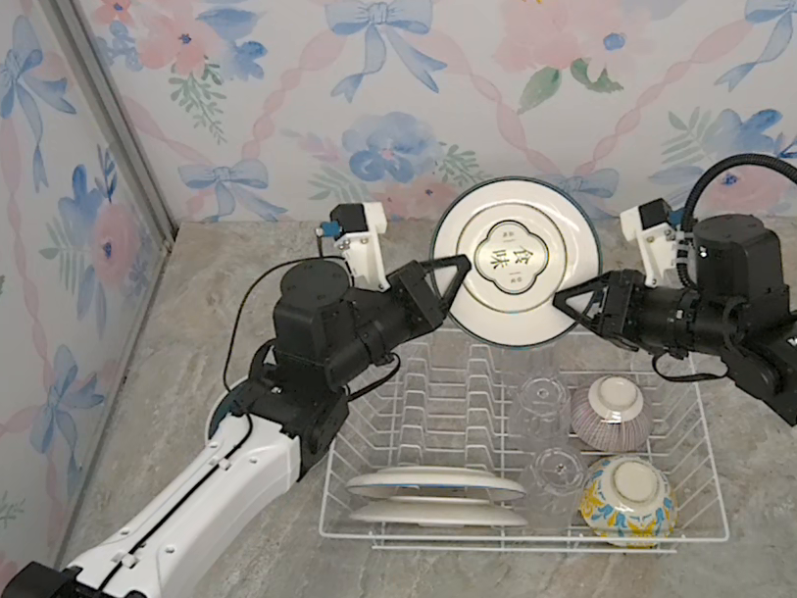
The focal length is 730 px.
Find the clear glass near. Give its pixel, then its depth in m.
(541, 483), 0.818 m
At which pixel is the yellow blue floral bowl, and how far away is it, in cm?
(626, 501), 85.4 cm
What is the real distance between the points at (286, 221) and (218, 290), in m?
0.172
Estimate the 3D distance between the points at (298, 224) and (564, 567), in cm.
70.0
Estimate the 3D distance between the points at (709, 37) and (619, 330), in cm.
54.4
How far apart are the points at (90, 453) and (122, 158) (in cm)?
43.4
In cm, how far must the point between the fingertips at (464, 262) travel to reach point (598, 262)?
14.0
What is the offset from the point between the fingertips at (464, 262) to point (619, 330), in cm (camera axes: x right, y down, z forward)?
14.2, 6.9, -10.3
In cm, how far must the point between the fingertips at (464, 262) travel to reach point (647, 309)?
20.0
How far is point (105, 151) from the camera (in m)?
1.082
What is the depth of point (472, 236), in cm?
76.5
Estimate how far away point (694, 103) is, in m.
1.071
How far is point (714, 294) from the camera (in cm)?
61.9
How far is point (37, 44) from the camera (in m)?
0.916
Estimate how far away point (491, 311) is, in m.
0.760
